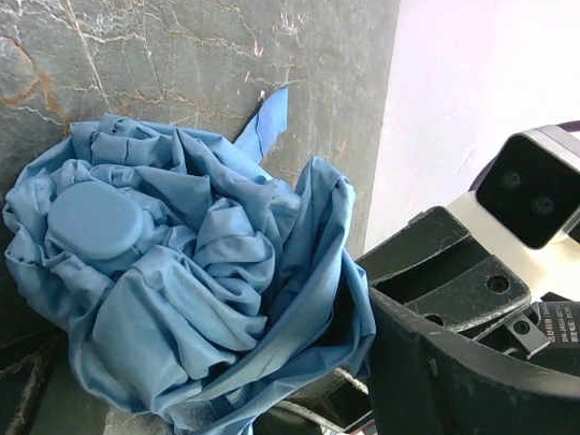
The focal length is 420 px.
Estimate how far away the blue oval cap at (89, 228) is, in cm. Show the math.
Real span ≈ 1.6 cm
Edge pixels: (72, 251), (117, 191)
Span in pixels = √((117 − 72)² + (251 − 191)²) = 75 px
Depth = focal length × real span / span in pixels = 420 × 1.6 / 75 = 9.0 cm
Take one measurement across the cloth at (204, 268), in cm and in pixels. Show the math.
Real span ≈ 8.4 cm
Edge pixels: (102, 117), (289, 394)
Span in pixels = √((289 − 102)² + (394 − 117)²) = 334 px
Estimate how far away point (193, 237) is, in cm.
9.4
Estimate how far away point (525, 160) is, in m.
0.180
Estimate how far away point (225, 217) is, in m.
0.091
